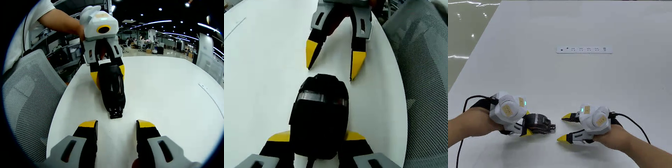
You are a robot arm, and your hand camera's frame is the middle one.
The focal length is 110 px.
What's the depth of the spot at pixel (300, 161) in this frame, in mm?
116 millimetres
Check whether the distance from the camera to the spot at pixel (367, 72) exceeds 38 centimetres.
No
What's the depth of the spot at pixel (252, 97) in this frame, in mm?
148 millimetres
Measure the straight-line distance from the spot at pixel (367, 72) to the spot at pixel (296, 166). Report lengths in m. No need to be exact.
0.20 metres
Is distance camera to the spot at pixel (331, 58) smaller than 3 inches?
No
